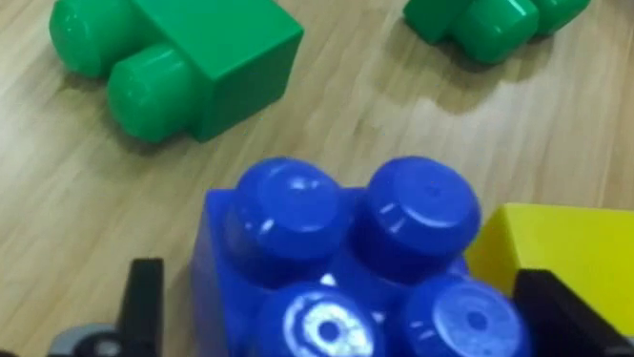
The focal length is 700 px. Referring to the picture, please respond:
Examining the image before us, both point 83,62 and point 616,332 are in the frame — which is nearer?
point 616,332

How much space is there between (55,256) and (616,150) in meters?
0.189

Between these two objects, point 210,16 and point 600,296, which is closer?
point 600,296

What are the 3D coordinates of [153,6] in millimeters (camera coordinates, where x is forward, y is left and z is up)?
(200, 47, 50)

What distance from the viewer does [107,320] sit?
17.7 cm

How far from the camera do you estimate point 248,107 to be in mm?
218

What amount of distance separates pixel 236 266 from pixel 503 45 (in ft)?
0.476

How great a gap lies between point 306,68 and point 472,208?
0.103 m

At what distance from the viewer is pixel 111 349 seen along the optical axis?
0.365 ft

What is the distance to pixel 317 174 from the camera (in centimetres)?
15.3

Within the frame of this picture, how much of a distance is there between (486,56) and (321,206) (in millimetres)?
133

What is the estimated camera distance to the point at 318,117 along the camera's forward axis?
232 millimetres

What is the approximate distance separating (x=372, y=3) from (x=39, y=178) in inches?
5.51

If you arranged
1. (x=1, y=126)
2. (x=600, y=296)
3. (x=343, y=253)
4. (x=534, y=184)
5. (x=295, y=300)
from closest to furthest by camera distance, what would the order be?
1. (x=295, y=300)
2. (x=343, y=253)
3. (x=600, y=296)
4. (x=1, y=126)
5. (x=534, y=184)

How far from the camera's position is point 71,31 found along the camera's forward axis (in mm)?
200

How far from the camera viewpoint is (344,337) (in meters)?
0.131

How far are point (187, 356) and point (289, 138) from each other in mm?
79

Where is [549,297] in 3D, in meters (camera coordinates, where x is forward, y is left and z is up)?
(0.152, -0.047, -0.025)

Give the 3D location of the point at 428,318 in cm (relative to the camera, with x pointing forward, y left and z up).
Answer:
(14.0, -2.1, -2.7)

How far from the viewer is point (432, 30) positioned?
0.259 meters

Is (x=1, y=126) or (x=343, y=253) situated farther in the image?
(x=1, y=126)

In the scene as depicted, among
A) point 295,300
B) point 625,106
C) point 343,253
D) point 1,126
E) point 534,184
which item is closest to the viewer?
point 295,300

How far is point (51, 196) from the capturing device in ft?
0.631
